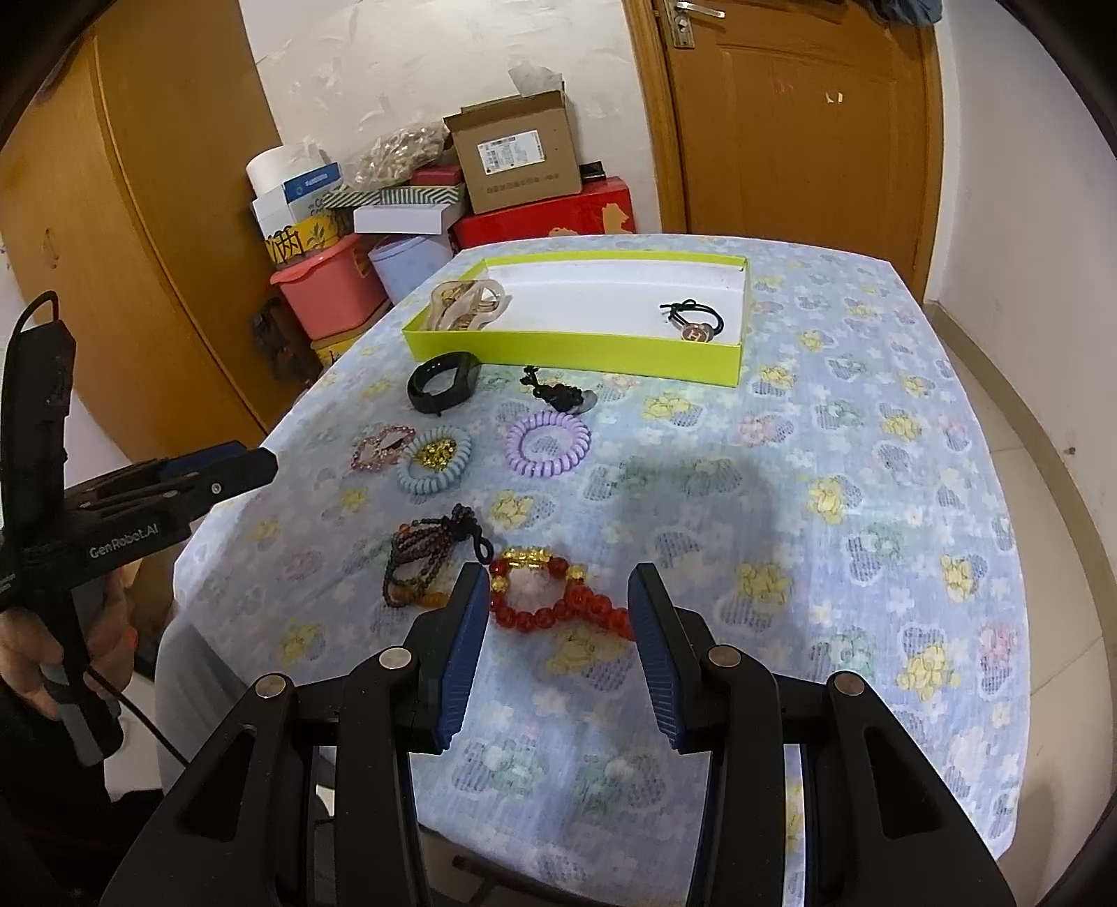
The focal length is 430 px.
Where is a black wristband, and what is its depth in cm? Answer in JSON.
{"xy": [463, 363], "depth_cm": 31.8}
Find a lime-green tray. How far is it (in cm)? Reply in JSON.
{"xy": [711, 363], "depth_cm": 25.6}
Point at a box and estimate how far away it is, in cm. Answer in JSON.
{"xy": [514, 146], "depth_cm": 70.8}
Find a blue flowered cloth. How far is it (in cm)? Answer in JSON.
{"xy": [820, 505], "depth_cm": 19.2}
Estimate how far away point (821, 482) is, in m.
0.201
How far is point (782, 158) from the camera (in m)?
0.747
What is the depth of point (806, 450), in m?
0.217
